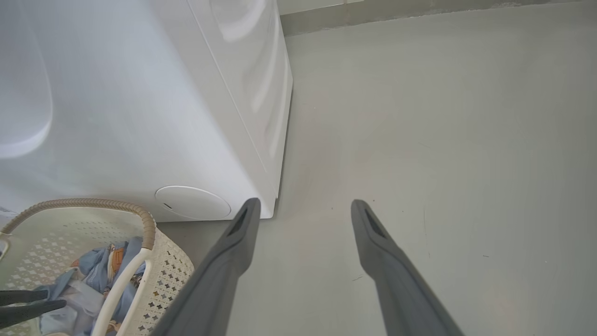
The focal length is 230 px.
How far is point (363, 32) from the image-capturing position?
28.98 inches

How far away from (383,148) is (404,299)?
0.396m

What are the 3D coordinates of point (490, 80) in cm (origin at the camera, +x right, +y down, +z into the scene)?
(41.9, -18.7, 48.7)

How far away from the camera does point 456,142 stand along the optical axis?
406 mm

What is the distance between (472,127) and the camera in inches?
16.49

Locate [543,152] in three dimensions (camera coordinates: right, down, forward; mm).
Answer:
(401, -24, 360)

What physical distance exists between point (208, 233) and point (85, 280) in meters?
0.172

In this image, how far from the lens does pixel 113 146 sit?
24.2 centimetres

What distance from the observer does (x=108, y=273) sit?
0.318 m

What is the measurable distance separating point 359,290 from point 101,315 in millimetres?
268

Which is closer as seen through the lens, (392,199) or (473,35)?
(392,199)

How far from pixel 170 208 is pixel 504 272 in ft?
1.484

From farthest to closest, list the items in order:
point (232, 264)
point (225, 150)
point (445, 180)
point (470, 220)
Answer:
point (445, 180) → point (470, 220) → point (225, 150) → point (232, 264)

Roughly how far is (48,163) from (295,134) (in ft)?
1.263

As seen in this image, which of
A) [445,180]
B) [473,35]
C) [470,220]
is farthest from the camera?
[473,35]

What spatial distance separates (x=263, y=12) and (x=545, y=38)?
70.4 centimetres

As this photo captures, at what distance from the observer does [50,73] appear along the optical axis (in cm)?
17.7

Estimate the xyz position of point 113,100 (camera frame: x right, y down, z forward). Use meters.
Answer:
(-0.157, -0.057, 0.195)

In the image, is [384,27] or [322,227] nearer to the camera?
[322,227]

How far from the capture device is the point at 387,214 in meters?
0.350

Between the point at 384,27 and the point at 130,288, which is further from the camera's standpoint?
the point at 384,27

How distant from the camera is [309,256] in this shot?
1.094ft

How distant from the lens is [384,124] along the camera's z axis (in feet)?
1.531
